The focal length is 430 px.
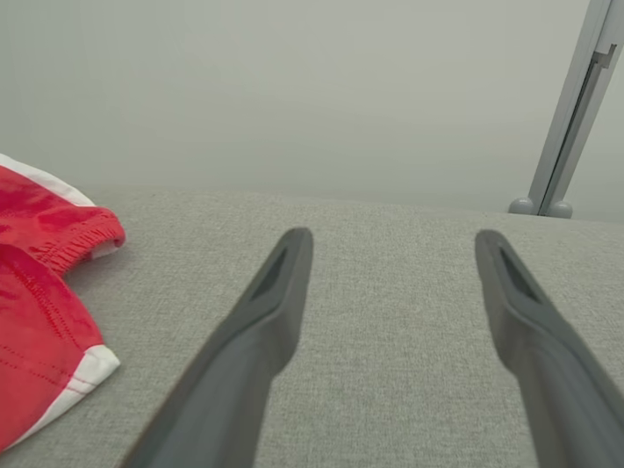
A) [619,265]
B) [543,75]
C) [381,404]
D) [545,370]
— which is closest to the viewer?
[545,370]

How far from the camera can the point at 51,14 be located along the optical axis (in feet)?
2.13

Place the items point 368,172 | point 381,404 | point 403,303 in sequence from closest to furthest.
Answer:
point 381,404 → point 403,303 → point 368,172

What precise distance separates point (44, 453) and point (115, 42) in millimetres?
596

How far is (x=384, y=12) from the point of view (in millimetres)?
565

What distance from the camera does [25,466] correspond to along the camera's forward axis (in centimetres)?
21.0

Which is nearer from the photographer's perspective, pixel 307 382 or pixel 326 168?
pixel 307 382

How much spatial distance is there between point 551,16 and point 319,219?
0.45 meters

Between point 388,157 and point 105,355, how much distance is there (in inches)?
20.53

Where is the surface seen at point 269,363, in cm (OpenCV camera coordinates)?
(-0.7, 2.3, 8.2)

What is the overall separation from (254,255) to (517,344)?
0.889 ft

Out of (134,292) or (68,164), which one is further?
(68,164)

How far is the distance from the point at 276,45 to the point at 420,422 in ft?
1.82

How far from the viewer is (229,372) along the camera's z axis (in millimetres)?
72

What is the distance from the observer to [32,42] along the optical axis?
0.68 m

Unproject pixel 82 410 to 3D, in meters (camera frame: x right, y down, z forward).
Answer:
(-0.106, 0.083, 0.231)

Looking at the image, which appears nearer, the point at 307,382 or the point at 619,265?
the point at 307,382

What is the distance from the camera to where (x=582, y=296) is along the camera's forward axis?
0.28 meters

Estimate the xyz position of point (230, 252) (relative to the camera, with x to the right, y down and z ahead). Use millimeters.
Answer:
(-58, 13, 338)

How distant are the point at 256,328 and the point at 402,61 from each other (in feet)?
1.96

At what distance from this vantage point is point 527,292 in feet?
0.26

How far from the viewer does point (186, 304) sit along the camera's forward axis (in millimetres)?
289

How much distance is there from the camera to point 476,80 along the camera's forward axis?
590mm
